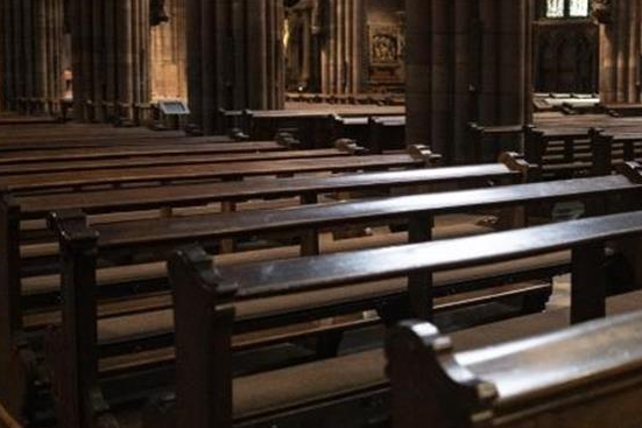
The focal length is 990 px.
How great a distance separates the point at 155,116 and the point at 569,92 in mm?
19131

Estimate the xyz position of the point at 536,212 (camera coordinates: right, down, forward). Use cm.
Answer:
(221, -1, 1006)

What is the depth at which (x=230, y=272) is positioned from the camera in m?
2.92

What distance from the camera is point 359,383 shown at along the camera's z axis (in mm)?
3568

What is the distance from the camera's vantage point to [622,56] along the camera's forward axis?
2263cm

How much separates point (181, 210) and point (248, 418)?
4.38 m

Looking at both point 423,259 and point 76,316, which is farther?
point 76,316

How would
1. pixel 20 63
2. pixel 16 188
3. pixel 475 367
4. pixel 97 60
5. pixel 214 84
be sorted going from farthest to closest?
pixel 20 63
pixel 97 60
pixel 214 84
pixel 16 188
pixel 475 367

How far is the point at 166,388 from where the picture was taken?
15.1ft

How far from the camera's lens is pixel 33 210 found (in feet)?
15.0

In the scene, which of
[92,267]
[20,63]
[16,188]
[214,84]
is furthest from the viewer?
[20,63]

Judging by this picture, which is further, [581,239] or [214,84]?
[214,84]

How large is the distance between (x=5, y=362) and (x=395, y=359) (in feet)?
10.7

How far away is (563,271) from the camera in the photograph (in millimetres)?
5078

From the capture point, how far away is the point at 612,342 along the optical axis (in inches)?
85.0

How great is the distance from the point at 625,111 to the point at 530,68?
8.70 metres

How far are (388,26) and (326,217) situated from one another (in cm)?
3321

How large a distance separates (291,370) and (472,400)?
1.90 meters

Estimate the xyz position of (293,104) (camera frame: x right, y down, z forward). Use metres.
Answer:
(-0.65, -2.56, 23.25)

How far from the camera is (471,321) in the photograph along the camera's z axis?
205 inches

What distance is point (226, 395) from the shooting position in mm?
2938

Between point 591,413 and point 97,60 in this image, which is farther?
point 97,60

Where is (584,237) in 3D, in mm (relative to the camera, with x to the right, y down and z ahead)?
(938, 84, 3482)
